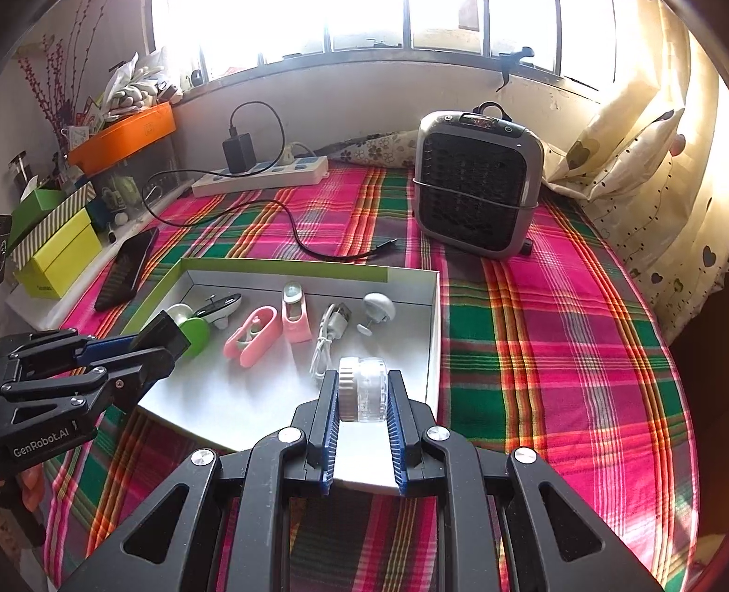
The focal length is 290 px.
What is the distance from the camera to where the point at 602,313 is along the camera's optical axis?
0.209 m

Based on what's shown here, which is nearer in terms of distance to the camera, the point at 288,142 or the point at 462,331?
the point at 462,331

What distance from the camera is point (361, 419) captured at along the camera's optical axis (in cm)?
10.7

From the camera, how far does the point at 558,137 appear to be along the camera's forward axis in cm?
38.1

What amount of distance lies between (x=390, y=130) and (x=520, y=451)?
1.721 feet

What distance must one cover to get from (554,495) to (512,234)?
226 mm

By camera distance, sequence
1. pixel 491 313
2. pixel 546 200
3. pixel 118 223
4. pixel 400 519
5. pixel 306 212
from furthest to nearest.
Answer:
pixel 118 223, pixel 546 200, pixel 306 212, pixel 491 313, pixel 400 519

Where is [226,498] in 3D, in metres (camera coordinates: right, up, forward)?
(-0.039, -0.058, 0.060)

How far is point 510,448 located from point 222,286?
0.898 ft

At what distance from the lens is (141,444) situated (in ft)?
0.471

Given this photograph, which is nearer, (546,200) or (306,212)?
(306,212)

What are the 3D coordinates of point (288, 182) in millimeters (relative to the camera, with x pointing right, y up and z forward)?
(-120, 183, 422)

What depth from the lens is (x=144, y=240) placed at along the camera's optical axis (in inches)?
13.13

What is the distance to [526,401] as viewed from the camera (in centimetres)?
16.2

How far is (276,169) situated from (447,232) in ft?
1.026

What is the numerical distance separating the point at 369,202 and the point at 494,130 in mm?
206

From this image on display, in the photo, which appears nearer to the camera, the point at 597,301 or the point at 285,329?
the point at 285,329

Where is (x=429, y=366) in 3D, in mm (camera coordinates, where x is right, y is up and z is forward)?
(43, -46, 182)

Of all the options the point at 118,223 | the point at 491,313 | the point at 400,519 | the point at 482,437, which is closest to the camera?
the point at 400,519

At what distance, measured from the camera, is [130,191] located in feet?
1.363

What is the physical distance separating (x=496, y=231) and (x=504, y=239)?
1.1cm

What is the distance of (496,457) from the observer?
0.068 metres

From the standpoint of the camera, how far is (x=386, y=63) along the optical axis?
37.5 cm
